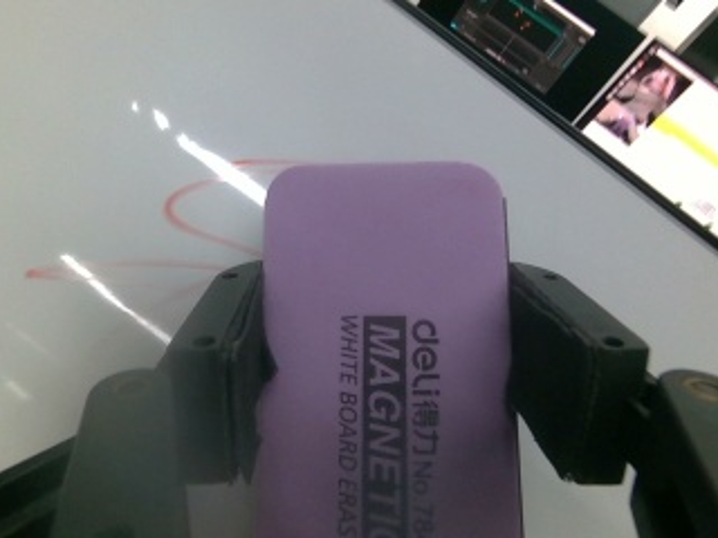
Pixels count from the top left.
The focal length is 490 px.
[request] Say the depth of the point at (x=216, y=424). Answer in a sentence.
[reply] It's 6.7cm away.
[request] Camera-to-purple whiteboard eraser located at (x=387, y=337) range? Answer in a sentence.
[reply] The depth is 8.7cm.
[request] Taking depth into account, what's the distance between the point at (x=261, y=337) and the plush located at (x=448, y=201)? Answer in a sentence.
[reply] The camera can't see the plush from here.
